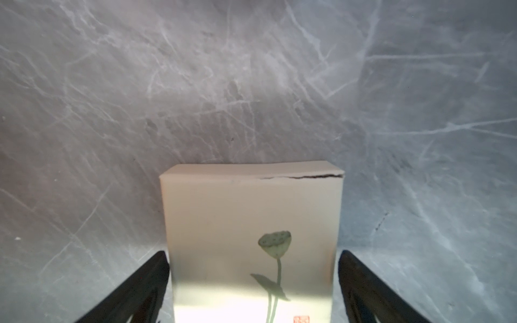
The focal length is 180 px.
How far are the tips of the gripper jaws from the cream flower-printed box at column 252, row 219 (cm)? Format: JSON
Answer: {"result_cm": 2.4}
